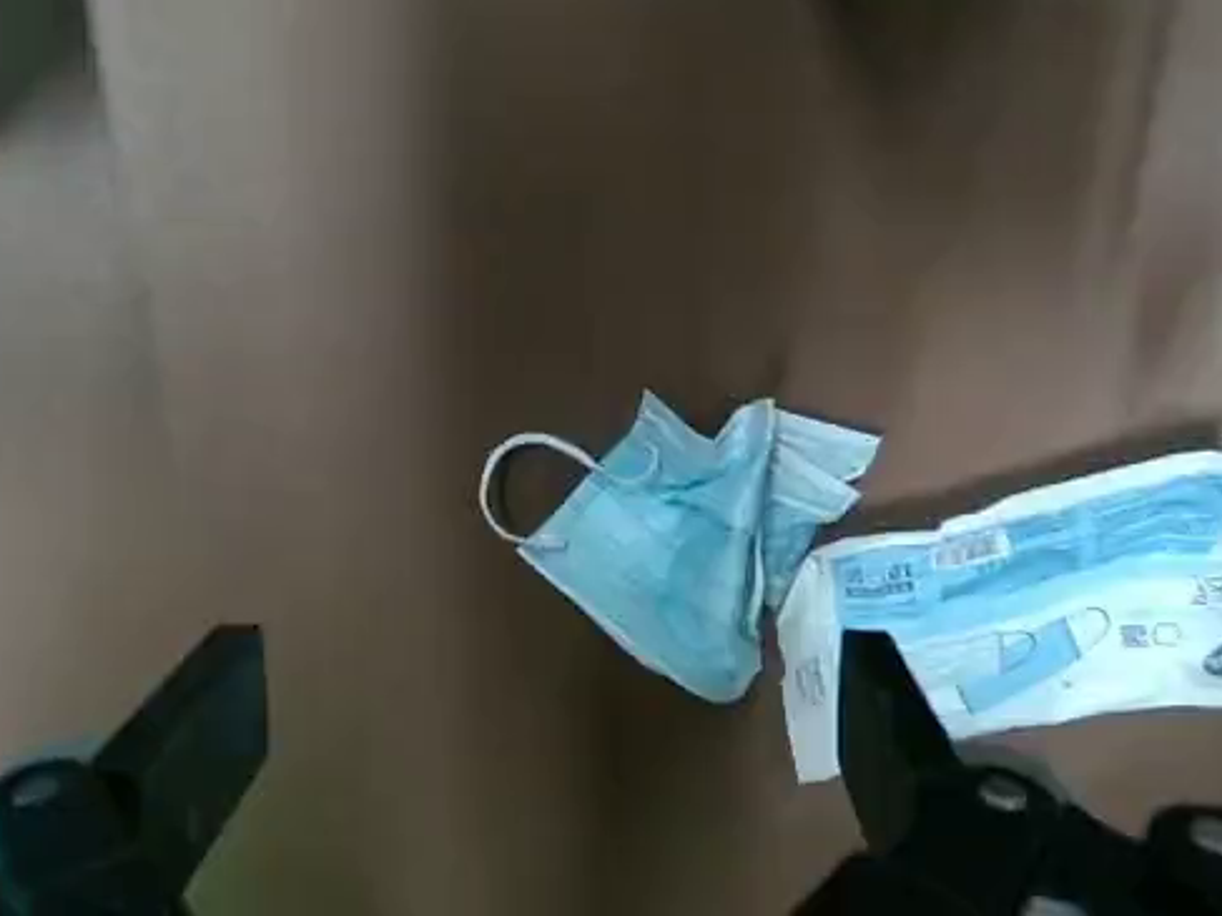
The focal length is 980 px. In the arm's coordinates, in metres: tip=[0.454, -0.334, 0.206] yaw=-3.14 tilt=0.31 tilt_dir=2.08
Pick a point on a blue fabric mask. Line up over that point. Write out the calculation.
Blue fabric mask: at (681, 533)
Where the gripper would land: (505, 248)
Offset right in the image ≈ 0.059 m
Offset up in the image ≈ -0.103 m
Image right, in the arm's axes = (cos(yaw), sin(yaw)) = (cos(-3.14), sin(-3.14)) = (-1.000, -0.002)
Image up, in the arm's axes = (-sin(yaw), cos(yaw)) = (0.002, -1.000)
Move = offset right * image right + offset up * image up = 0.059 * (-1.000, -0.002) + (-0.103) * (0.002, -1.000) = (-0.059, 0.103) m
New position = tip + move = (0.454, -0.334) + (-0.059, 0.103) = (0.395, -0.231) m
Distance to move = sqrt((-0.059)^2 + 0.103^2) = 0.119 m
Lined up already (within 0.02 m)? 0.119 >= 0.02, so no
